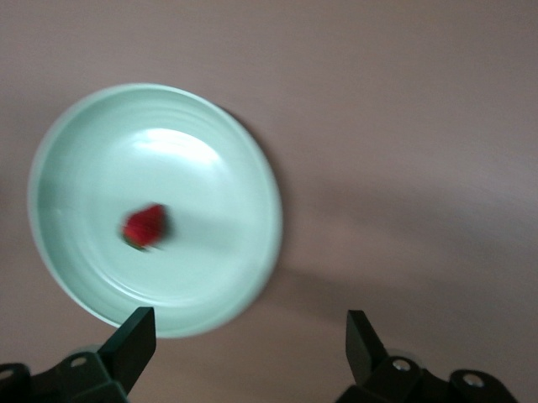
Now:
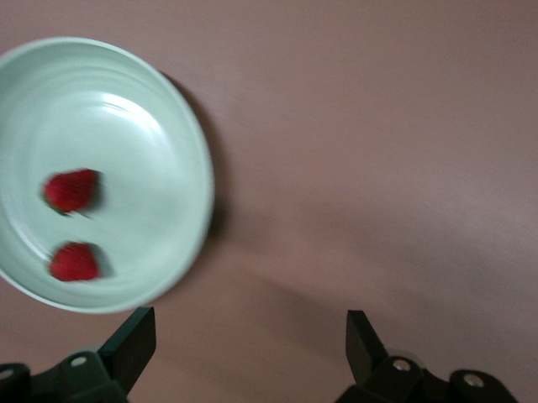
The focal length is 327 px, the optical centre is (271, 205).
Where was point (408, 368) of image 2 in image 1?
on the gripper
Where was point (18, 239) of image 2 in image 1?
[99, 278]
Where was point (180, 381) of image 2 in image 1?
[266, 391]
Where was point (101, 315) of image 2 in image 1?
[182, 338]
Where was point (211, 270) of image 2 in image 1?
[282, 281]
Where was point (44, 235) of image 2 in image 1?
[123, 272]
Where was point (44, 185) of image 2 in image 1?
[121, 225]
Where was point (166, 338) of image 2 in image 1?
[247, 352]
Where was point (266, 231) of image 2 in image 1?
[331, 236]
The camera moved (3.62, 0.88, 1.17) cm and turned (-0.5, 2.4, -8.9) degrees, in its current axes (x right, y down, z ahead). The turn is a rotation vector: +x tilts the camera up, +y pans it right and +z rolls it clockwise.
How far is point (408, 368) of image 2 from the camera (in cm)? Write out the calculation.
In image 1: it moves with the camera, so can't triangulate
Depth ~ 10.2 cm
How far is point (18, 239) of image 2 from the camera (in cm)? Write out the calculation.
In image 1: (99, 278)
Lens distortion: small
Corrected for the turn = (99, 278) rotated by (0.5, -2.4, 8.9) degrees = (72, 248)
Disparity in x = 72 - 18 = 54 px
Pixels from centre = 72 - 271 = -199 px
Depth = (focal length * move right - pixels from centre * move ahead) / disparity = (327 * 3.62 - (-199) * 1.17) / 54 = (1183.74 - (-232.83)) / 54 = 1416.57 / 54 = 26.2 cm
